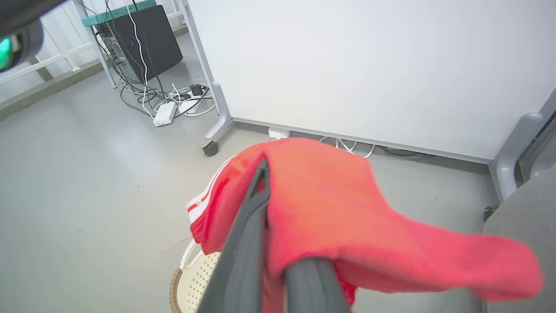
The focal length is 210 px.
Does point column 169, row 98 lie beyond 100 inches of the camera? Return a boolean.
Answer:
False
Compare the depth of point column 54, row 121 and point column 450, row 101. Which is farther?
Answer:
Point column 54, row 121.
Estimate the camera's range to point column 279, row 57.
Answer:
Looks like 26 inches.
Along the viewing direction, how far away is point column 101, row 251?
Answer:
Its depth is about 25 inches.
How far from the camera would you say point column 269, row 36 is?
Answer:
I'd say 25 inches.
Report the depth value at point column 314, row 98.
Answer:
I'd estimate 28 inches.
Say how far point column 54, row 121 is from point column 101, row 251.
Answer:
It comes to 54 inches.
